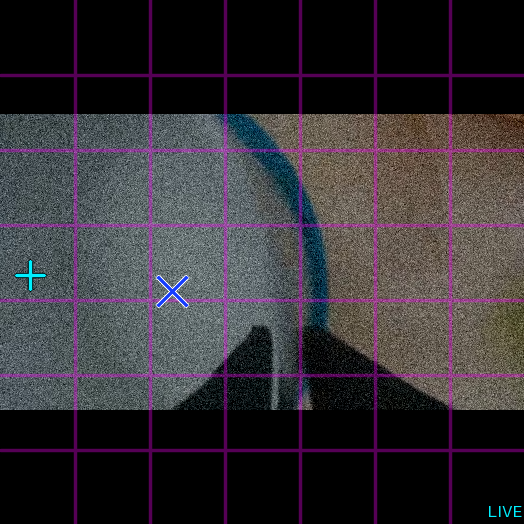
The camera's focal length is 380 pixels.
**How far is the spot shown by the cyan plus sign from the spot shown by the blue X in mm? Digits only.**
64

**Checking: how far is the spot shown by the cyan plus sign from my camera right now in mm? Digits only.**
163

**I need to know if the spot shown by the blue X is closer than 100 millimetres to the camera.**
Nope.

